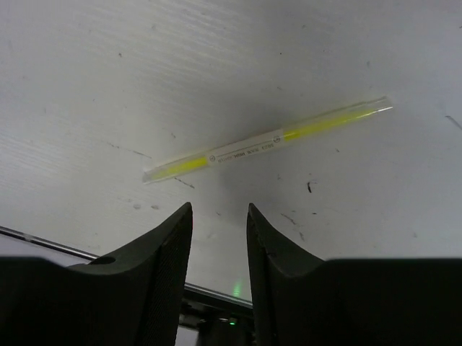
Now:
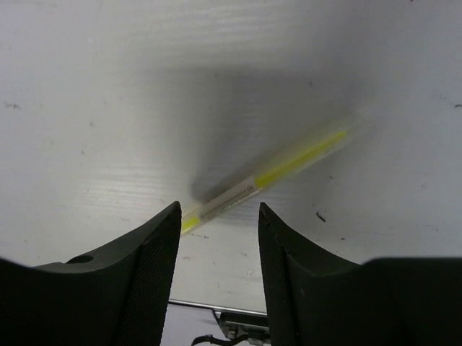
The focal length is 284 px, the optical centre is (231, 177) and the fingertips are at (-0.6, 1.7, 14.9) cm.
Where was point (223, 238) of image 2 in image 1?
[208, 192]
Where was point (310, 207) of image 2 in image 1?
[306, 176]
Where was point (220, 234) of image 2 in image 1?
[208, 186]
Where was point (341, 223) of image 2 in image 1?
[322, 197]
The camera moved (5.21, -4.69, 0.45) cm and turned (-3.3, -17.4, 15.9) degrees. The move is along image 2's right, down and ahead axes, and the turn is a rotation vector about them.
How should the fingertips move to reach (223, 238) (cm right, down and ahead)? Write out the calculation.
In image 1: (208, 192)
Lens distortion: small
Without the rotation = (208, 192) rotated by (3.3, 17.4, -15.9) degrees = (297, 170)
Shift in x = 297 - 223 = 74 px
Pixels from centre = 297 - 231 = 66 px
Depth = (focal length * move right - pixels from centre * move ahead) / shift = (284 * 5.21 - 66 * 0.45) / 74 = (1479.64 - 29.7) / 74 = 1449.94 / 74 = 19.6 cm
Right of the camera = (x - centre x) * depth / focal length = (223 - 231) * 19.6 / 284 = -0.6 cm
Down from the camera = (y - centre y) * depth / focal length = (238 - 177) * 19.6 / 284 = 4.2 cm
From the fingertips = (right, down, depth) - fingertips = (-0.6, 4.2, 19.6) - (-0.6, 1.7, 14.9) = (0.0, 2.5, 4.7) cm
Between the fingers? no
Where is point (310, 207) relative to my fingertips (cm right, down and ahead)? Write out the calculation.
In image 1: (306, 176)
Lens distortion: small
Without the rotation = (306, 176) rotated by (3.3, 17.4, -15.9) degrees = (403, 122)
Shift in x = 403 - 310 = 93 px
Pixels from centre = 403 - 231 = 172 px
Depth = (focal length * move right - pixels from centre * move ahead) / shift = (284 * 5.21 - 172 * 0.45) / 93 = (1479.64 - 77.4) / 93 = 1402.24 / 93 = 15.1 cm
Right of the camera = (x - centre x) * depth / focal length = (310 - 231) * 15.1 / 284 = 4.2 cm
Down from the camera = (y - centre y) * depth / focal length = (207 - 177) * 15.1 / 284 = 1.6 cm
From the fingertips = (right, down, depth) - fingertips = (4.2, 1.6, 15.1) - (-0.6, 1.7, 14.9) = (4.8, -0.1, 0.2) cm
Between the fingers? maybe
